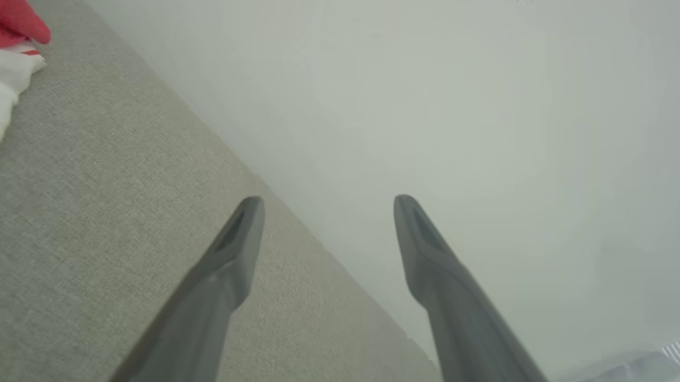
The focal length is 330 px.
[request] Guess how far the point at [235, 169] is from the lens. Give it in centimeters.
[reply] 42.3 cm.
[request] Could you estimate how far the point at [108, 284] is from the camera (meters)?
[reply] 0.201 m.
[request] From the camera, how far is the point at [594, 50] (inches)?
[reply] 22.0 in.
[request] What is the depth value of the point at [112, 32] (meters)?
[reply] 0.362 m.
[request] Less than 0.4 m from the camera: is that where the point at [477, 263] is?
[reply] No.
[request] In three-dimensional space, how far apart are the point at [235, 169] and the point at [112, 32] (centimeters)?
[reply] 20.6 cm.
